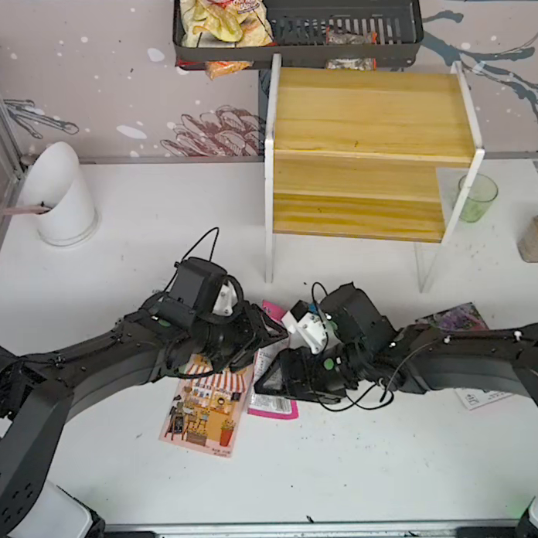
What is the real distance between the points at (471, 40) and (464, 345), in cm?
71.6
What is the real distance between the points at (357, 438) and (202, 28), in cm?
67.7
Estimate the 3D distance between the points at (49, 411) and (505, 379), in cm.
42.0
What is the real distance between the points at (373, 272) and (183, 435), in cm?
44.0
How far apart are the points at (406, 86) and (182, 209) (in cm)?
53.2
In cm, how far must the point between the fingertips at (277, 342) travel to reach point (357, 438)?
18.7
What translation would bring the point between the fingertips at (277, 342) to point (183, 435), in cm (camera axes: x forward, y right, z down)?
-1.8, -14.4, 13.7
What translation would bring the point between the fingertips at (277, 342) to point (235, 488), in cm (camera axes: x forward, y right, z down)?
-4.8, -6.4, 20.2
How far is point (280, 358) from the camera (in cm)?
80.3
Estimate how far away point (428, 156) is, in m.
0.775
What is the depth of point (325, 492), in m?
0.815
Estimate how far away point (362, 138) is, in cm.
79.8
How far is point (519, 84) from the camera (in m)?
1.179
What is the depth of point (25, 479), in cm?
44.9
